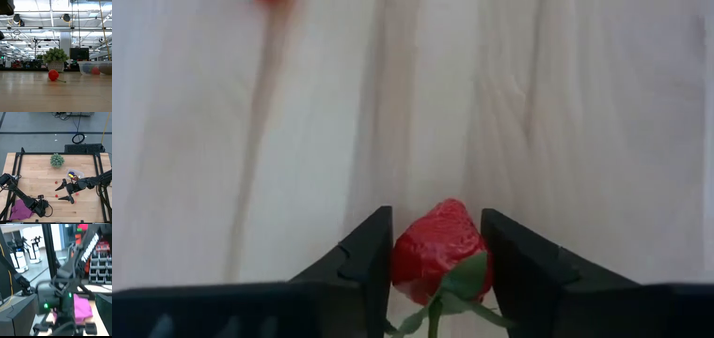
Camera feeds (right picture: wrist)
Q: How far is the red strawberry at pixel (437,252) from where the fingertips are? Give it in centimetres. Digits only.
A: 2.5
